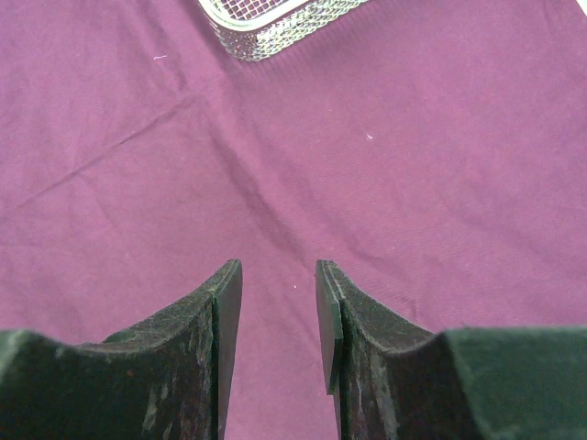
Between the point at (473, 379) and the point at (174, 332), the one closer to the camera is the point at (473, 379).
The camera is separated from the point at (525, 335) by 34 millimeters.
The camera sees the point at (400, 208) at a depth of 284 millimeters.
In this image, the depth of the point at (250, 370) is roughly 280 millimeters.
